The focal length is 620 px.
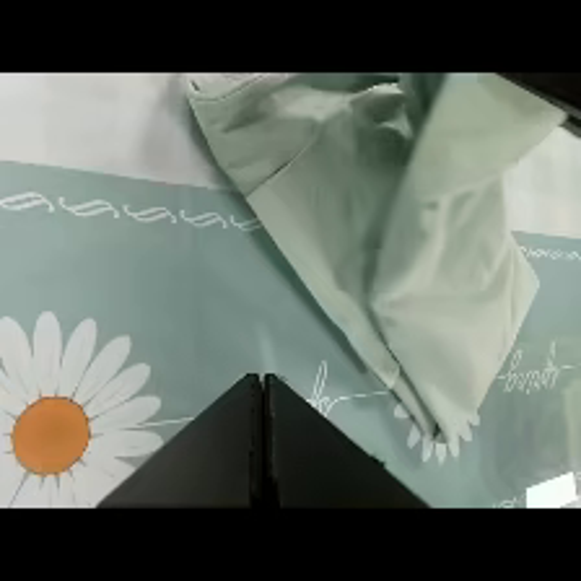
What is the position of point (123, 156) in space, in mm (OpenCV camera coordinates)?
(-79, -77, 332)

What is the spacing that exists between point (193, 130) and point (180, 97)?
0.065 ft

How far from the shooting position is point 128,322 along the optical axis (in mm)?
330

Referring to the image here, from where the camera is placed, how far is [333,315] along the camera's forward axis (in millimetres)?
427

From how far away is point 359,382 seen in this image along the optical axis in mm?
440

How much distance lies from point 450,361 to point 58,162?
342mm

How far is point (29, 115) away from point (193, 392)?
0.168m

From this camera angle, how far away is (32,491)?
0.967 feet

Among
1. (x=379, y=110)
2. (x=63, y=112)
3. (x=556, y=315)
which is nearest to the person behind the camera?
(x=63, y=112)

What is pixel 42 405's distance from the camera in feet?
0.985

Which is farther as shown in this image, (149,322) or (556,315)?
(556,315)

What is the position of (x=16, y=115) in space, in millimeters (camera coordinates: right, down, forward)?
(-121, -89, 297)

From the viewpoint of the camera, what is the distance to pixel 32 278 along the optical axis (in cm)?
30.0

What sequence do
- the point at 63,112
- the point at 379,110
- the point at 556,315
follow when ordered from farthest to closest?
the point at 556,315 > the point at 379,110 > the point at 63,112

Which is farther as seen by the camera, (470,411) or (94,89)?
(470,411)

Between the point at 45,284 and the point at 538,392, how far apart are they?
477 mm

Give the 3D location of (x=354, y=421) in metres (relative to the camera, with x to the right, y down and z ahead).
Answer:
(0.058, 0.084, 0.435)

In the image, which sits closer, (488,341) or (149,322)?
(149,322)

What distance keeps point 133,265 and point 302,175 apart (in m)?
0.139

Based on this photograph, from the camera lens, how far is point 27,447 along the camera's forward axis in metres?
0.295

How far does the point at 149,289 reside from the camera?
33.9 centimetres

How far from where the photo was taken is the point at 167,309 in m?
0.345

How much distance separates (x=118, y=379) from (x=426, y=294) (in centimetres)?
26.2
